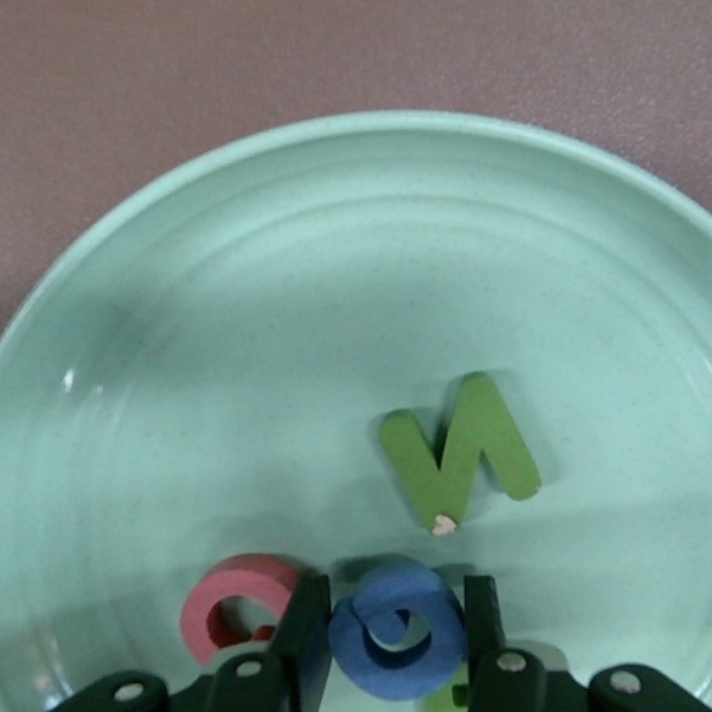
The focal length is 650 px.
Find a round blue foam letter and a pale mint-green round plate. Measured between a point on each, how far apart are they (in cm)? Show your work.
Round blue foam letter: pixel (394, 628), depth ≈ 14.9 cm
Pale mint-green round plate: pixel (233, 340), depth ≈ 15.0 cm
Difference across the image ≈ 7.6 cm
Depth difference = 15.0 - 14.9 = 0.1 cm
Distance = sqrt(difference across the image^2 + depth difference^2) = sqrt(7.6^2 + 0.1^2) = 7.6 cm
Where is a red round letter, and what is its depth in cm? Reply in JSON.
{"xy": [243, 605], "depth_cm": 16.3}
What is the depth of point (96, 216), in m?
0.149
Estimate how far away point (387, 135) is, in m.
0.123
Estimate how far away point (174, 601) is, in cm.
16.3
